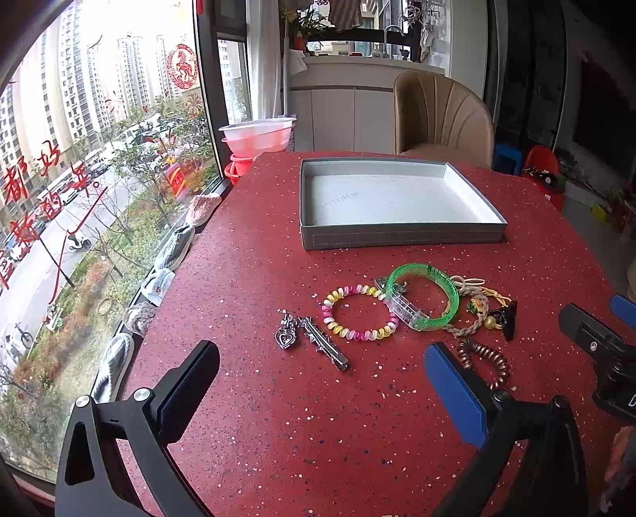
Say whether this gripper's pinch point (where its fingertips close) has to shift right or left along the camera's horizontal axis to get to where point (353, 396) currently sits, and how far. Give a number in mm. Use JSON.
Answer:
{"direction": "right", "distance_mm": 26}

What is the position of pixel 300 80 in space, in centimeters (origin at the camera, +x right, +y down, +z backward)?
(-13.4, -126.4, -125.4)

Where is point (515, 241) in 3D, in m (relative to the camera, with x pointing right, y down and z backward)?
(0.314, -0.048, -0.302)

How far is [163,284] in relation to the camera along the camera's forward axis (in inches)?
26.85

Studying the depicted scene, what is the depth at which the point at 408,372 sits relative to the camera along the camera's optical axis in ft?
0.614

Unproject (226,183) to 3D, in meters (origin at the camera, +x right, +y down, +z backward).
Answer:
(-0.532, -0.497, -1.244)

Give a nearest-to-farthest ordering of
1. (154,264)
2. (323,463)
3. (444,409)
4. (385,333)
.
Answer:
(323,463) → (444,409) → (385,333) → (154,264)

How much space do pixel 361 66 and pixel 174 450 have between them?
71.90 inches

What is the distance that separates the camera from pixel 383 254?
11.32 inches

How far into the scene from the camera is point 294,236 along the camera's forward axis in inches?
12.45

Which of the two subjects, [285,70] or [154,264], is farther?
[285,70]

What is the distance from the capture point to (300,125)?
1.507 m

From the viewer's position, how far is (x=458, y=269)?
26.6 centimetres

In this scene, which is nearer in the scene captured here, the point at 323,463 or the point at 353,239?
the point at 323,463

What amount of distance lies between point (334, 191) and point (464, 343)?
0.299 meters

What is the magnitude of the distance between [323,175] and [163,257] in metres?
0.720

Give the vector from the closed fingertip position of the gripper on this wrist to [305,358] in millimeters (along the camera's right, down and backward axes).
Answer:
(-13, 39, -71)

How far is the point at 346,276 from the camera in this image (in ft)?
0.869

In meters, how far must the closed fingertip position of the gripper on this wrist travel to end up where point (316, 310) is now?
0.106

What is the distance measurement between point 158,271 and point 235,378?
0.804 meters

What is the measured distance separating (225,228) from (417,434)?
338 mm

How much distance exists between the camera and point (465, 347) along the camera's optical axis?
18.6 cm

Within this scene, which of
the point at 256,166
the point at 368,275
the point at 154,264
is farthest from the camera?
the point at 154,264

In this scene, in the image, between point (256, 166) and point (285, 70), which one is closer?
point (256, 166)

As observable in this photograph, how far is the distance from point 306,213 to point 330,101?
147.9 centimetres

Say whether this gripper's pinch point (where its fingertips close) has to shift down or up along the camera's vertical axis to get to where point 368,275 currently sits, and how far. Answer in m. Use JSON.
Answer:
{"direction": "up", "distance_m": 0.031}

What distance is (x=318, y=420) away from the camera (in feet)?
0.538
